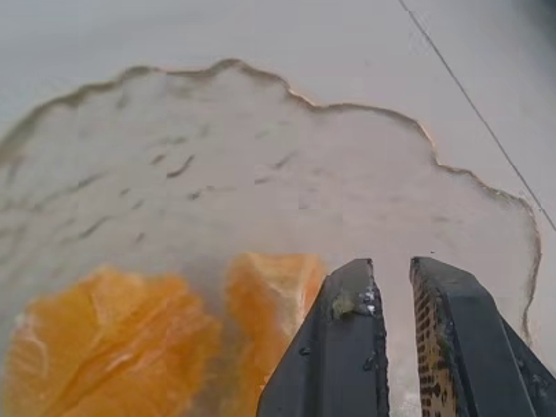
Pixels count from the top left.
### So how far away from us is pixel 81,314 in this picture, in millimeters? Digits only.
156

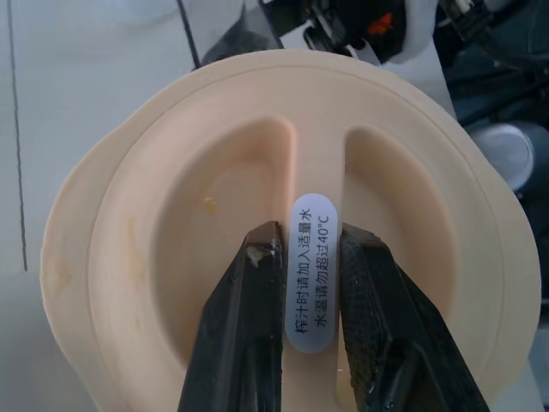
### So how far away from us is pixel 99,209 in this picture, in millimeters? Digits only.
95

